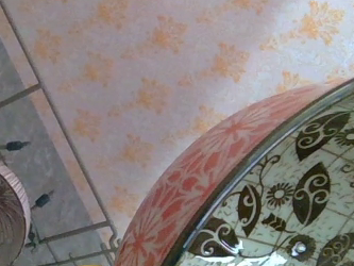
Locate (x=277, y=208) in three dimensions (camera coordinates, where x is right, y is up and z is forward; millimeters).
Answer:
(31, -24, 136)

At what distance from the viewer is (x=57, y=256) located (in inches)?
21.42

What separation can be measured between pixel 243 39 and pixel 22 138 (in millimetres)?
336

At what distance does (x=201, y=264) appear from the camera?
0.414ft

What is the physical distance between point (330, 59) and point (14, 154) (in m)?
0.434

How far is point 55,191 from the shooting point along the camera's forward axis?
0.593 metres

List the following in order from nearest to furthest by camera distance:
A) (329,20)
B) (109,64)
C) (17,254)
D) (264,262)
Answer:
(264,262)
(17,254)
(329,20)
(109,64)

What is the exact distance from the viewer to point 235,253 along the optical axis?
13.4 cm

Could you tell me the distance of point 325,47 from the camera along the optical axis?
1.866ft

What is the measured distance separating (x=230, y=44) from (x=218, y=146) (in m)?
0.531

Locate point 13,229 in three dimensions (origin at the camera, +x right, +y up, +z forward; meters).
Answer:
(-0.137, -0.081, 0.335)

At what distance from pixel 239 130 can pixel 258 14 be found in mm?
526

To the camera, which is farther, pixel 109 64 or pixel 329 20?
pixel 109 64

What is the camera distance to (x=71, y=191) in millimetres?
630

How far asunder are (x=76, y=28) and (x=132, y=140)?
196mm

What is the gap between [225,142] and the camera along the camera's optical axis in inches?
3.09

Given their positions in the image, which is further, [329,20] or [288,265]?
[329,20]

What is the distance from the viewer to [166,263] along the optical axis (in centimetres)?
6.2

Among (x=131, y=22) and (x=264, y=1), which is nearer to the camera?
(x=264, y=1)

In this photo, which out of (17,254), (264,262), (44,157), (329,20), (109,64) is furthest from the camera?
(109,64)

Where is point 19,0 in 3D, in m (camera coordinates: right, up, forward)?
(-0.249, 0.211, 0.634)

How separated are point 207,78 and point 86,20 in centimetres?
20.3

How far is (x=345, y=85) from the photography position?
7.2cm
